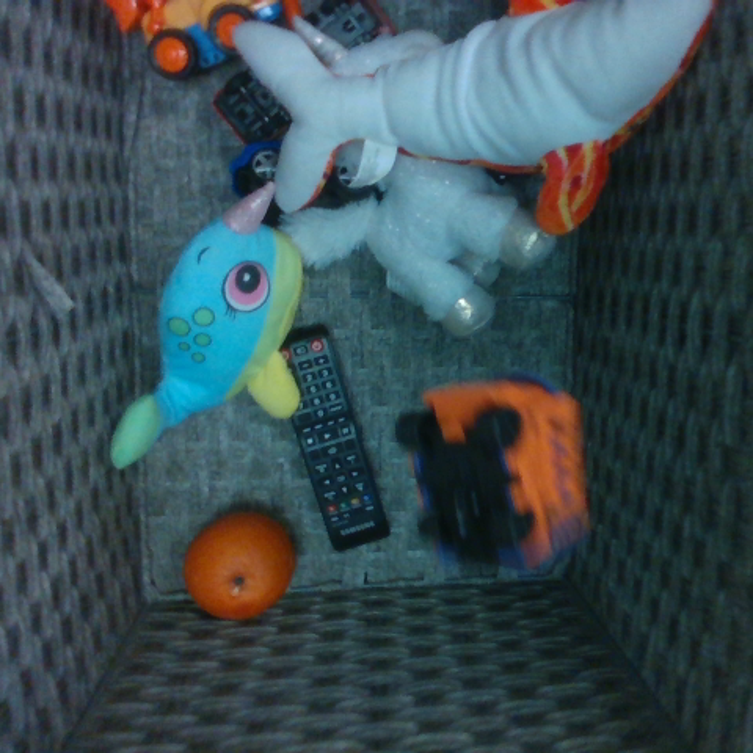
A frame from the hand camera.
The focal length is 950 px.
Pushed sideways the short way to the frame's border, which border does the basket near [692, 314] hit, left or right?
Right
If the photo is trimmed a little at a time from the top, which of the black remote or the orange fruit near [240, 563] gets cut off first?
The black remote
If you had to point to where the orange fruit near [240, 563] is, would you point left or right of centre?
Left
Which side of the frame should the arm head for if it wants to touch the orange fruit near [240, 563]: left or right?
Left
